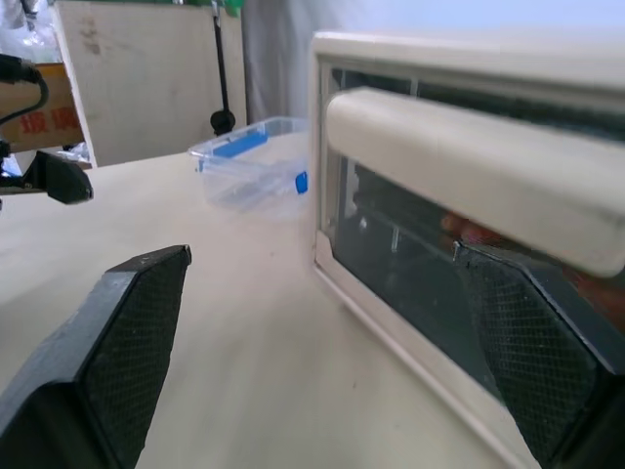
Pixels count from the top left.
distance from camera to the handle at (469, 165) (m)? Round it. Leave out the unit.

0.13

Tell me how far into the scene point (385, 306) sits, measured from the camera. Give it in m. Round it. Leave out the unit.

0.24

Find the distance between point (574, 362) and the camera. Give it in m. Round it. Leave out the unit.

0.06

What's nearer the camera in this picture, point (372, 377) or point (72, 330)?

point (72, 330)

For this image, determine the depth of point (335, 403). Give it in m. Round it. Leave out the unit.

0.24

